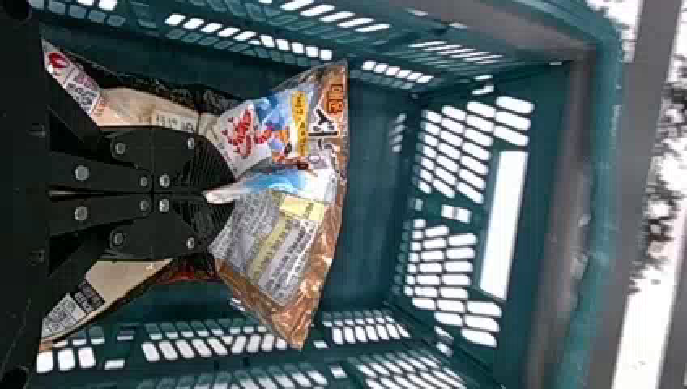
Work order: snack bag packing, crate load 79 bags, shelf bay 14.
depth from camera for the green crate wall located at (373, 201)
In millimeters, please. 300 mm
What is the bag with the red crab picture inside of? a plastic crate
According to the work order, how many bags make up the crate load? The crate load is 79 bags.
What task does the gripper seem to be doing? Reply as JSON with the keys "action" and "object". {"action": "picking up or placing", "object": "snack bag"}
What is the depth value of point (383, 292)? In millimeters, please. 308 mm
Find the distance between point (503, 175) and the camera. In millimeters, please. 211 mm
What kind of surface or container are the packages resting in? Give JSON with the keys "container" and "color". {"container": "plastic crate with slotted sides", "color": "dark teal green"}
